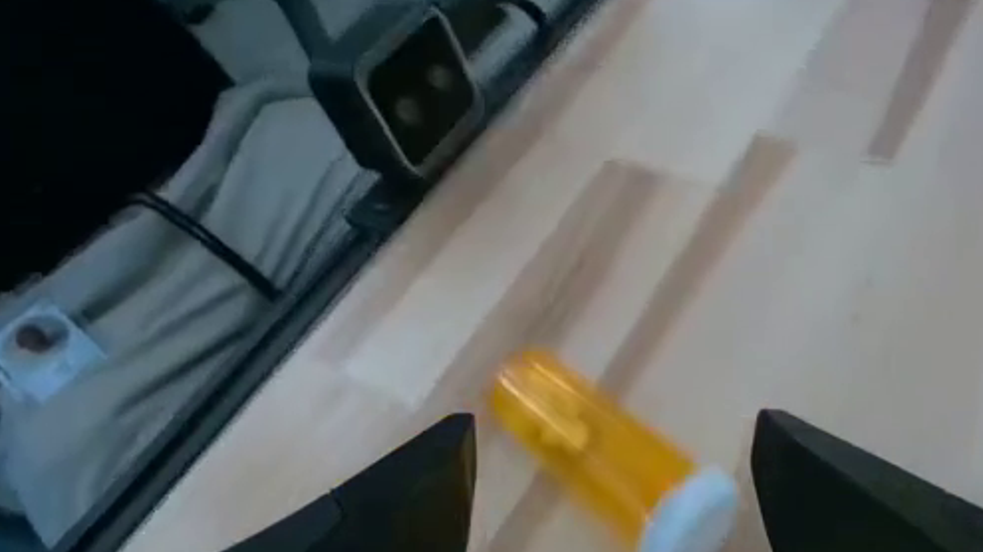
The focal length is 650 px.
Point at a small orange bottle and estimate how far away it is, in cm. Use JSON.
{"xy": [666, 499], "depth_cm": 13.1}
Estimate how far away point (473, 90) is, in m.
0.23
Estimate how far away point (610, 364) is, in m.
0.18
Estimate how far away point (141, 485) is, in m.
0.20
